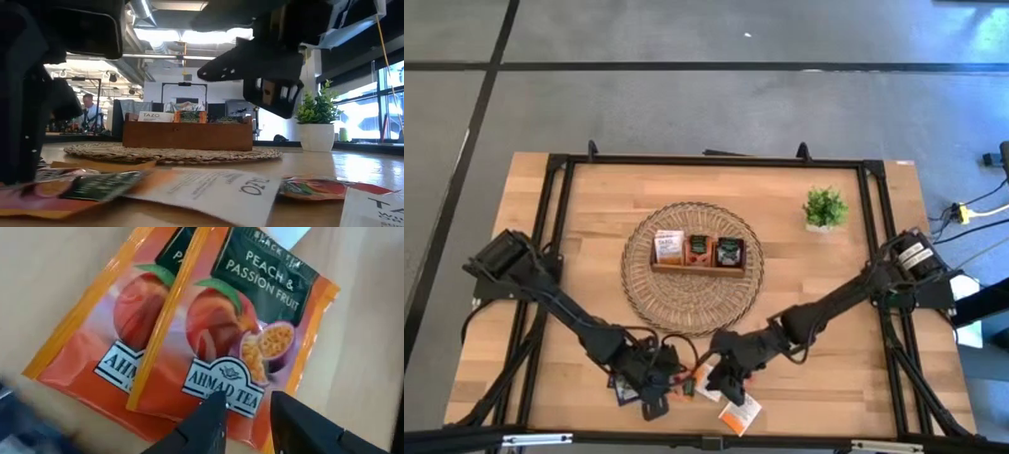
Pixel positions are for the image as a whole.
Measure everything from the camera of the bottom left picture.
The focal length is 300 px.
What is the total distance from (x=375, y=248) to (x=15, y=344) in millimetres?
161

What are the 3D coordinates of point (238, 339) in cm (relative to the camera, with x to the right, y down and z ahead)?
(1.4, 0.0, 11.7)

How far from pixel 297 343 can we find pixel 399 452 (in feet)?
0.28

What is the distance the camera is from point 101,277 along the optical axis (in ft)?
0.34

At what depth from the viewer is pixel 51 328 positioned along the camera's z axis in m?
0.10

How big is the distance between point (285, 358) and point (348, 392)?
41 millimetres

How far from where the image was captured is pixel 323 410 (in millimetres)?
134

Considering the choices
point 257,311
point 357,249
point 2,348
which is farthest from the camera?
point 357,249

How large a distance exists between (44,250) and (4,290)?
0.68 inches

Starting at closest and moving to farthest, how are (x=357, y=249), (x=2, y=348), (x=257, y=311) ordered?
(x=2, y=348)
(x=257, y=311)
(x=357, y=249)

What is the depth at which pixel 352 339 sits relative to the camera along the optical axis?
0.461 ft

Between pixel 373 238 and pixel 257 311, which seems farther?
pixel 373 238

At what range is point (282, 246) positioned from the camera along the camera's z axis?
0.421 feet

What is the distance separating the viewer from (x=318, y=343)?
0.13m

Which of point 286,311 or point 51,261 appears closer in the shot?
point 51,261

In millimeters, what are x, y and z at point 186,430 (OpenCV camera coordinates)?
(-4, 22, 72)

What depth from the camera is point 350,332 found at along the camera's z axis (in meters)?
0.14

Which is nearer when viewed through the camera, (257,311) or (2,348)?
(2,348)

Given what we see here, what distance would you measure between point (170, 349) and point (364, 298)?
0.331 feet

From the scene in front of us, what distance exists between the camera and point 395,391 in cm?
15.0

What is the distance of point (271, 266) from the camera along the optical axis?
4.88 inches

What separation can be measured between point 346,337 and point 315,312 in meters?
0.02

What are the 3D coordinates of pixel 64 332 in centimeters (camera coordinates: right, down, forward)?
(-4.5, -0.2, 9.8)
